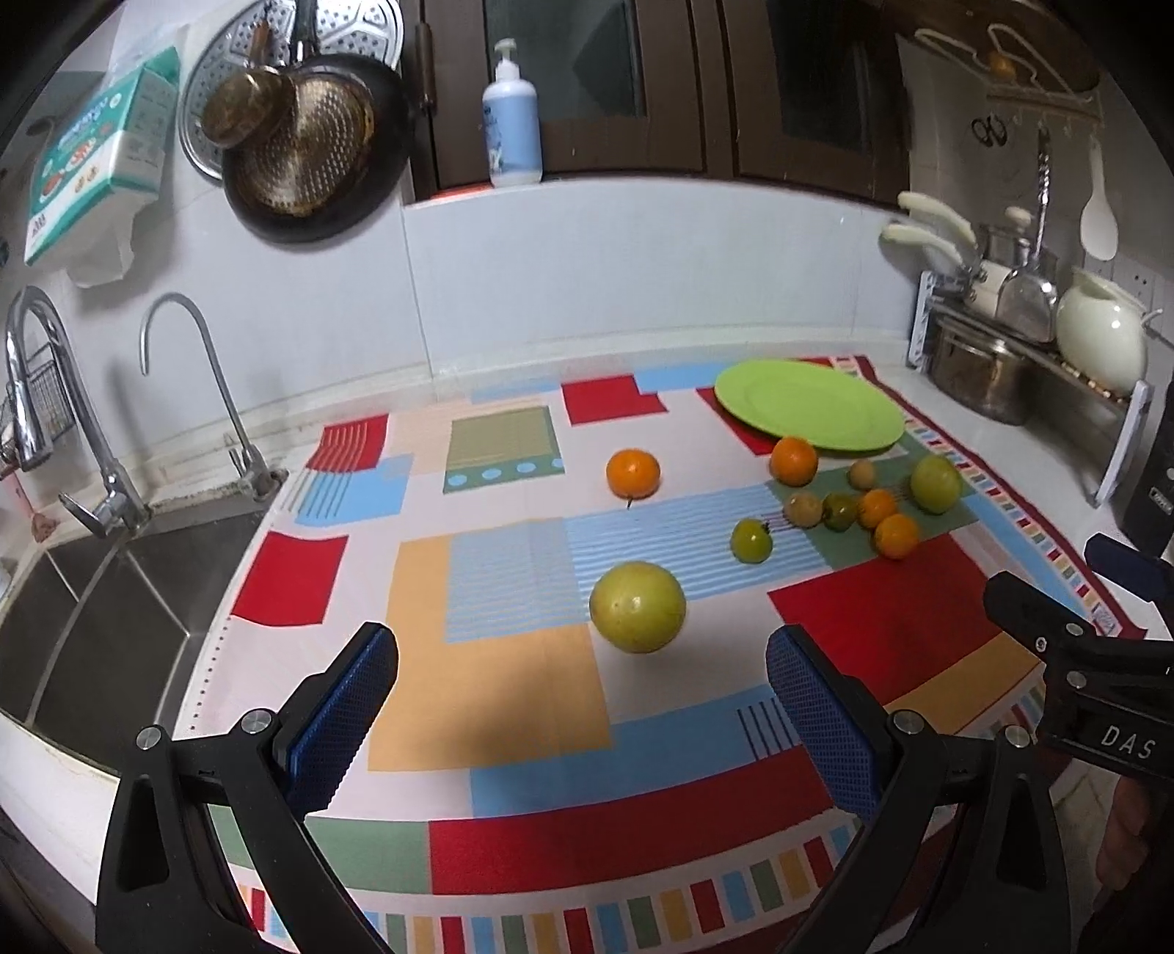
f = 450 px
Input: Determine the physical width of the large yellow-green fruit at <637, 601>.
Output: approx. 1.8 inches
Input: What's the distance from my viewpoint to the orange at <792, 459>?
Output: approx. 13.0 inches
